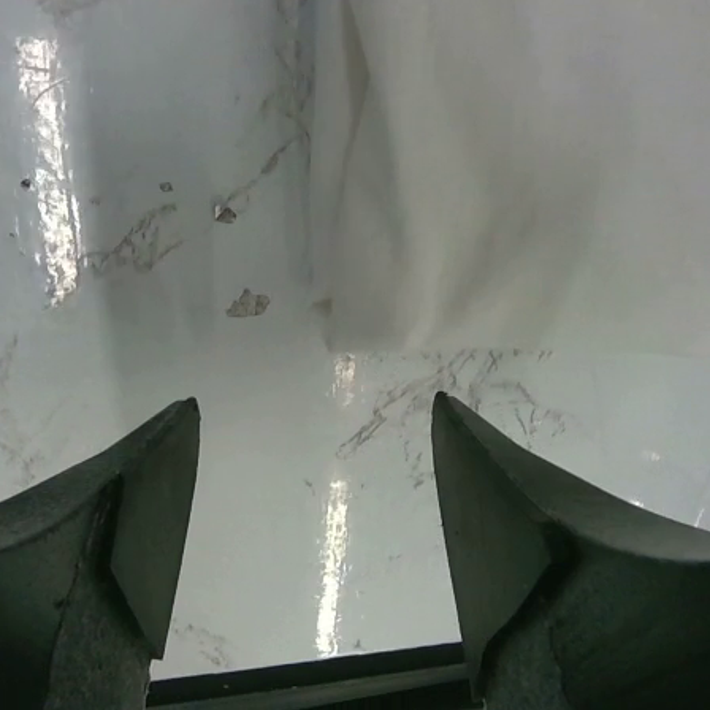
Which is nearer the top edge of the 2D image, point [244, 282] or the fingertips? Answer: Point [244, 282]
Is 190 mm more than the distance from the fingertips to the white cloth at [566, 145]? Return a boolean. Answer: True
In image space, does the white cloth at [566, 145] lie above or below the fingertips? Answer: Above
